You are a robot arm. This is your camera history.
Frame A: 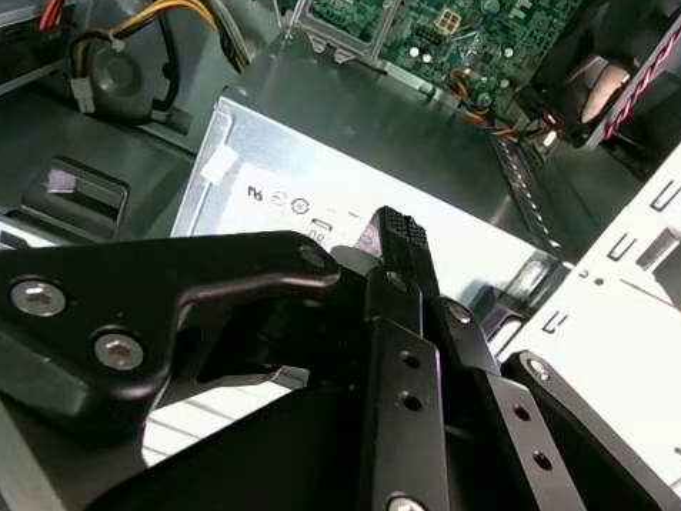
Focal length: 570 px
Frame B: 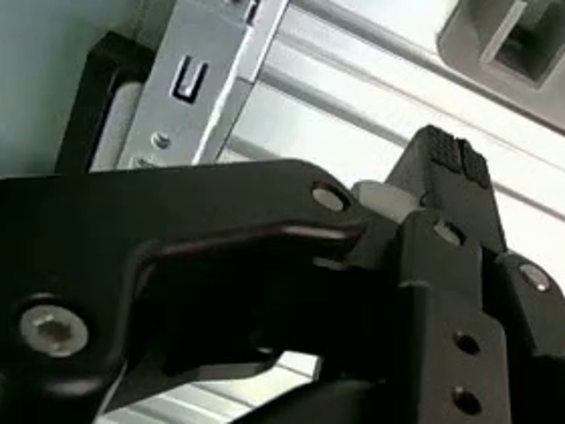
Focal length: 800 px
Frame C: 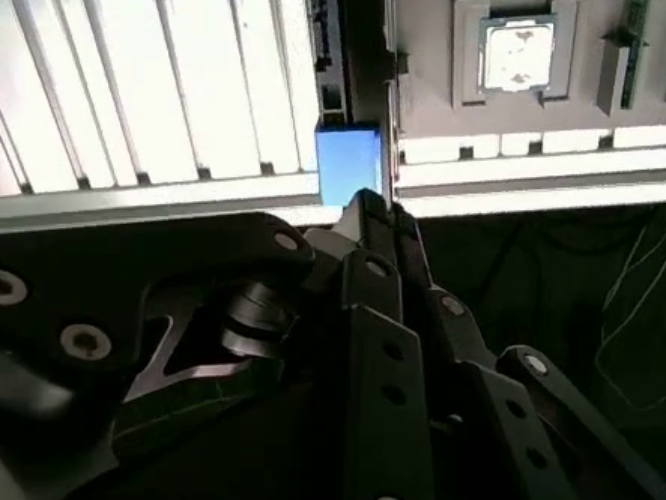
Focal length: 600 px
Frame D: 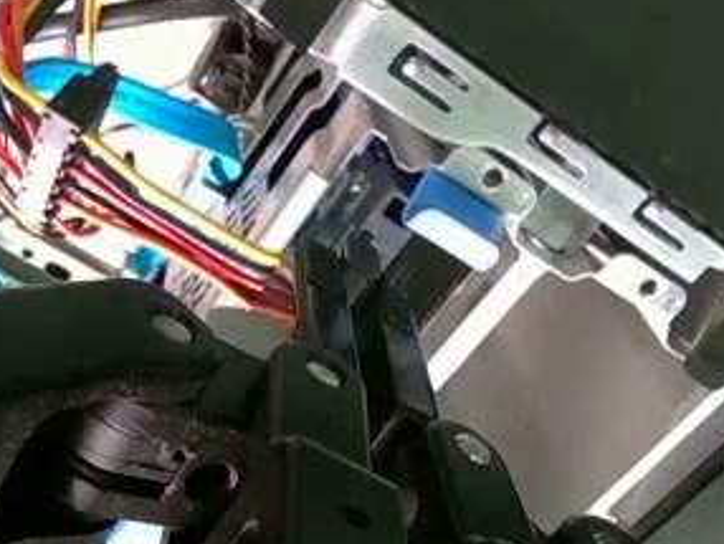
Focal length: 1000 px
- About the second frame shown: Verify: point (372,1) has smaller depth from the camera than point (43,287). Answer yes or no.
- No
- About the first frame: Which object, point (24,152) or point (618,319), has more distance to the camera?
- Point (618,319) sits farther back.
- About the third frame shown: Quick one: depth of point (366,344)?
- 3.6 in from the camera.
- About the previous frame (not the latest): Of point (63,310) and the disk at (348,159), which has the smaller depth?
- Point (63,310), by the look of it.
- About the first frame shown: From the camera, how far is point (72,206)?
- Looks like 8.8 in.
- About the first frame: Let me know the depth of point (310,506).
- Maybe 2.7 in.
